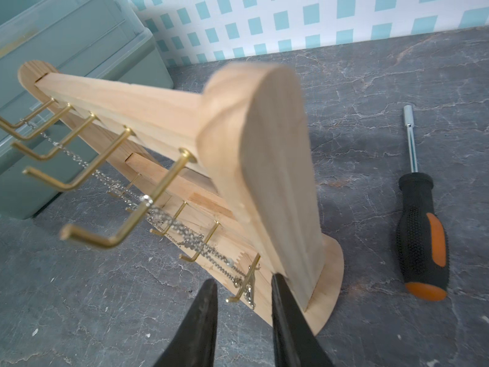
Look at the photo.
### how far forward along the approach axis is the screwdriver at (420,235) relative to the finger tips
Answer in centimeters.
6.0

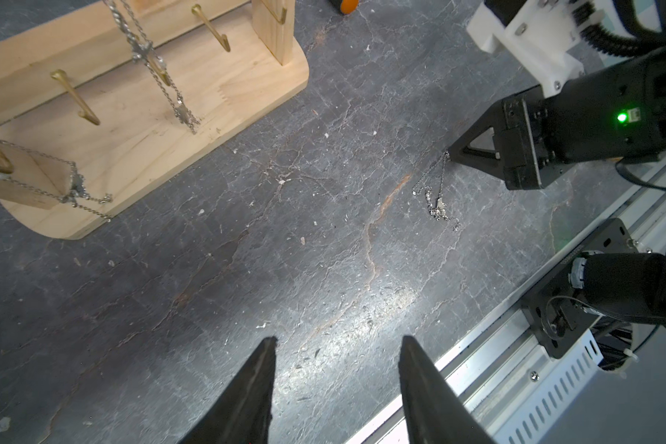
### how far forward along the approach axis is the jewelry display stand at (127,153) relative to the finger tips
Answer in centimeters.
13.0

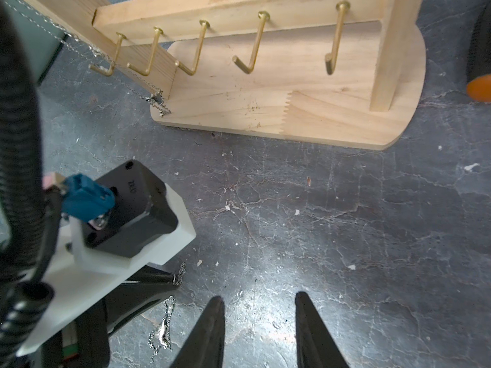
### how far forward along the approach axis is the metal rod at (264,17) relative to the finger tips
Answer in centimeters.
8.1

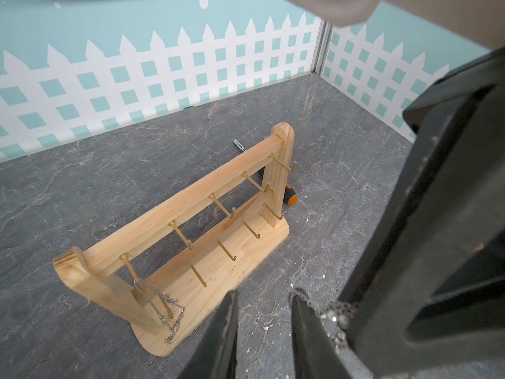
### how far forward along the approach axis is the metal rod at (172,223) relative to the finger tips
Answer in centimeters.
8.8

